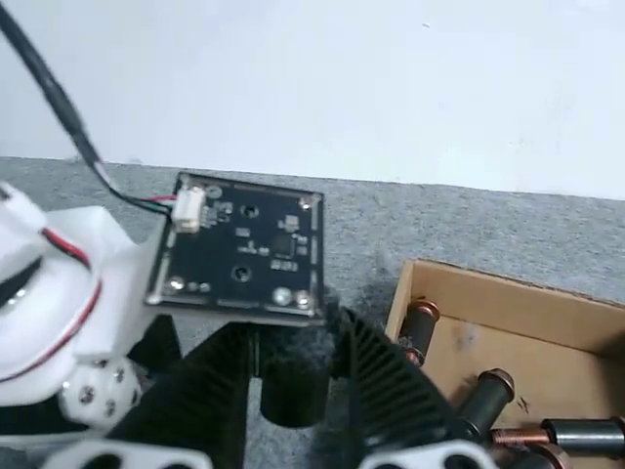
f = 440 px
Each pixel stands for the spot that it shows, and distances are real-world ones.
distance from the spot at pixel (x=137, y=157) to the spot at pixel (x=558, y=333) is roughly 41.3cm
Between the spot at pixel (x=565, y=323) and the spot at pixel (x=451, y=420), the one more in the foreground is the spot at pixel (x=451, y=420).
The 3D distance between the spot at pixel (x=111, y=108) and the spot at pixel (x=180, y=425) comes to 42.8cm.
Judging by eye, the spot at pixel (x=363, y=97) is 42.2cm from the camera.
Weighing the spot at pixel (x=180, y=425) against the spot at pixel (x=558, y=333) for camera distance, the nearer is the spot at pixel (x=180, y=425).
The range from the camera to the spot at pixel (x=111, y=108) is 43.4cm.
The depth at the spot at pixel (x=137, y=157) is 46.0cm.
